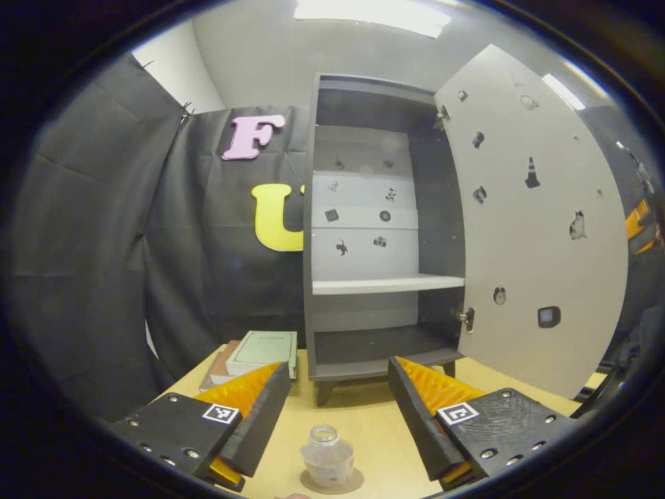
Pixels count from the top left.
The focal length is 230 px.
<question>Depth estimate for pixel (394, 240), please.
A: 72.5 cm
B: 33.2 cm</question>
<answer>A</answer>
<question>What's the distance to pixel (251, 368) from the camera position?
A: 43.3 cm
B: 66.7 cm</question>
<answer>A</answer>
<question>Give the depth of pixel (225, 391) relative to the camera.
A: 14.2 cm
B: 5.6 cm
C: 8.9 cm</question>
<answer>C</answer>
